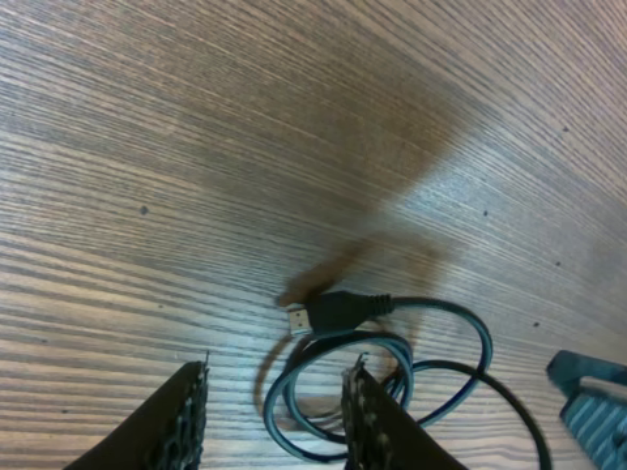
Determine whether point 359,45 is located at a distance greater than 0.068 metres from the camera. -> Yes.
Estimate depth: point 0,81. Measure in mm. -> 118 millimetres.
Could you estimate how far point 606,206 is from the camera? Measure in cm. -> 29.9 centimetres.
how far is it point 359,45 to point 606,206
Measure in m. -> 0.230 metres.
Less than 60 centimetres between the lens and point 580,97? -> Yes.
